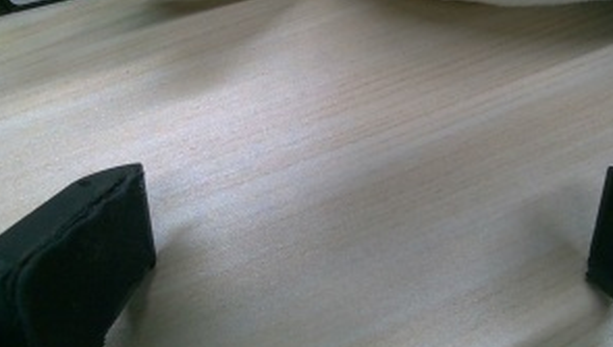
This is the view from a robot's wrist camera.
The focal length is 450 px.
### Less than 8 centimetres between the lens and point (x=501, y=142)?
no

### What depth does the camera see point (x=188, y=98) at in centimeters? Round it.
12 centimetres

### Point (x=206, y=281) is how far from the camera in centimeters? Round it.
10 centimetres

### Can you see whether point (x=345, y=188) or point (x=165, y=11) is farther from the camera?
point (x=165, y=11)

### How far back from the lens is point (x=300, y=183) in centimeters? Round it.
11 centimetres

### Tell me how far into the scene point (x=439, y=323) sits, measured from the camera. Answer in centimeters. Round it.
9 centimetres

